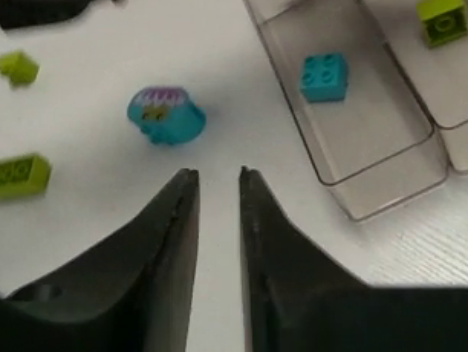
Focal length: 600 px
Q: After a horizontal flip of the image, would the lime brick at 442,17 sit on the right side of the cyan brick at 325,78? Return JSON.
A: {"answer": "no"}
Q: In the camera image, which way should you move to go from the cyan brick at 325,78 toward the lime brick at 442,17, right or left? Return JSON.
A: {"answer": "right"}
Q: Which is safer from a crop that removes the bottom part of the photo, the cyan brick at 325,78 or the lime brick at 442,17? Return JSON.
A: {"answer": "the lime brick"}
